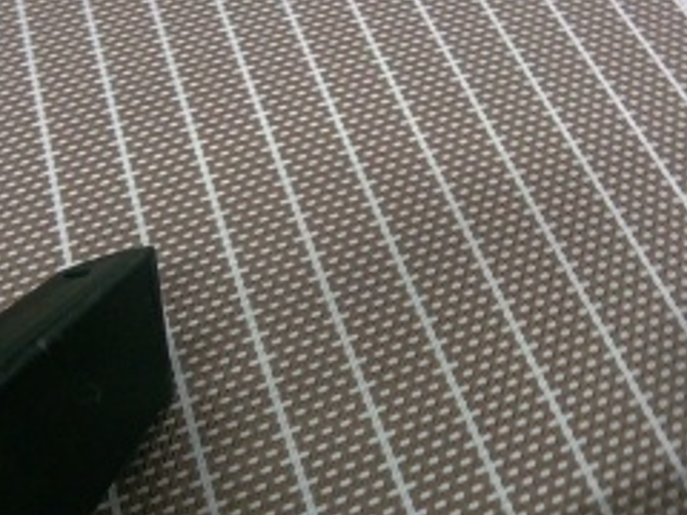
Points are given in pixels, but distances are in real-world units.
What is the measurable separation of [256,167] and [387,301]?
35 mm

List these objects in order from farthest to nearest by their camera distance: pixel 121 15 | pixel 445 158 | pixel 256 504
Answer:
1. pixel 121 15
2. pixel 445 158
3. pixel 256 504

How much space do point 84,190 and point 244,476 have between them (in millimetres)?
59

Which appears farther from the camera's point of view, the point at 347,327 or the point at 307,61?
the point at 307,61

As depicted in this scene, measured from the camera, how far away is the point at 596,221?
104mm

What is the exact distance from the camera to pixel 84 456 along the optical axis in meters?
0.072

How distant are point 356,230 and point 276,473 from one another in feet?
0.135

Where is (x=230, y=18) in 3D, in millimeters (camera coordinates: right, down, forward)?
(-23, -49, 131)

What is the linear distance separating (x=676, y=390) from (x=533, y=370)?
0.073ft

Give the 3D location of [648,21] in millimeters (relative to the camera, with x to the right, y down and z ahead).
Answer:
(63, -49, 122)

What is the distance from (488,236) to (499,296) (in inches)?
0.44

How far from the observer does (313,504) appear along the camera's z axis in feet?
0.293

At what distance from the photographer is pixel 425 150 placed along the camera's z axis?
4.45 inches

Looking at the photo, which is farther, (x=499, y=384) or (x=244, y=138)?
(x=244, y=138)

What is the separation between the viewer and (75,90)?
12.6 centimetres

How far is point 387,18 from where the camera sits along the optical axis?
127 millimetres

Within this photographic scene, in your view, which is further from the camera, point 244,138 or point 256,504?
point 244,138

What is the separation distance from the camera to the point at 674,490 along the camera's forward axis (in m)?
0.085

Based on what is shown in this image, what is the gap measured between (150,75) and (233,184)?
0.031 m

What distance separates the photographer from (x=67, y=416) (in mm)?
69

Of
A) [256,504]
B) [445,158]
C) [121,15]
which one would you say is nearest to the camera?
[256,504]

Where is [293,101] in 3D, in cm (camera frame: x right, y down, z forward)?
(-0.9, -3.0, 12.0)

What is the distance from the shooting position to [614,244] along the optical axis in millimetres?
101
